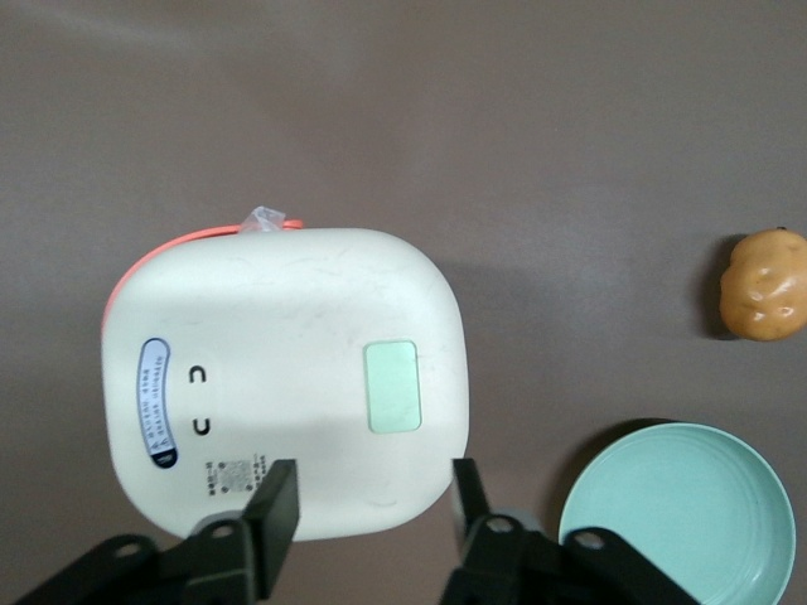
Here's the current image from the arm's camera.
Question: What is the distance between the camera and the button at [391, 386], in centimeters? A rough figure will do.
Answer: 24 cm.

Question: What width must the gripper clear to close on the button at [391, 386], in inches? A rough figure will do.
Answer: 1 in.

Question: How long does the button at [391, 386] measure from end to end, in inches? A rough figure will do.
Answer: 2 in.

